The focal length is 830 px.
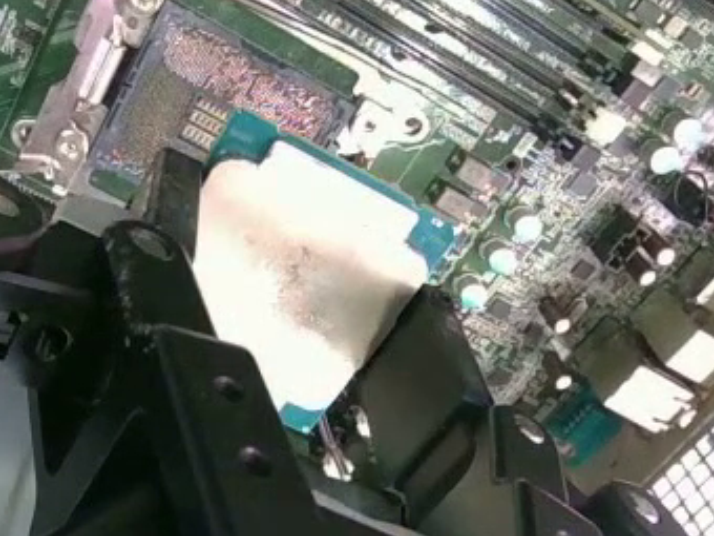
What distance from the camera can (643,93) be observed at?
22.8 cm

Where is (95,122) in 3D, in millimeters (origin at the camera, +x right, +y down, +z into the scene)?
(-73, -41, 226)

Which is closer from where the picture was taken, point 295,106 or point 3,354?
point 3,354

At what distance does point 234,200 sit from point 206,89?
100 mm

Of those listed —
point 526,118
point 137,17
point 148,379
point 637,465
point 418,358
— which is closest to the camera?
point 148,379

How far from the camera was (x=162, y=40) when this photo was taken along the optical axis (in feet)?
0.718

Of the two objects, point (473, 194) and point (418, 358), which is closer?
point (418, 358)

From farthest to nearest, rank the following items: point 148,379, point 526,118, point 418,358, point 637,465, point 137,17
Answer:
point 637,465 > point 526,118 > point 137,17 > point 418,358 > point 148,379

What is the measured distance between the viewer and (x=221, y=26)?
222 millimetres

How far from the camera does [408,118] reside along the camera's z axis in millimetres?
243

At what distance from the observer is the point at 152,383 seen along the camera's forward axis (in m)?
0.084

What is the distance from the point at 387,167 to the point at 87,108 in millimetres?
88

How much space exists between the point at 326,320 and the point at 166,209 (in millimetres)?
39

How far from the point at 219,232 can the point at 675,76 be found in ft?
0.531

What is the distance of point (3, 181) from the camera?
0.339 feet

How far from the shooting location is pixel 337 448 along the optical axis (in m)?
0.278

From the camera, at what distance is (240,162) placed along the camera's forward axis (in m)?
0.135

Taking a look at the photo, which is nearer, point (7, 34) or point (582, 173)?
point (7, 34)

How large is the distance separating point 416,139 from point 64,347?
159mm

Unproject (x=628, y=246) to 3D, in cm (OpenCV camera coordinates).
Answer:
(8.0, -0.6, 25.9)

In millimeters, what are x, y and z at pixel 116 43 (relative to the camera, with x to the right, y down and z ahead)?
(-64, -60, 216)

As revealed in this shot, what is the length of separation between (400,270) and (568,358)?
154 mm

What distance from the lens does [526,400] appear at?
295 millimetres
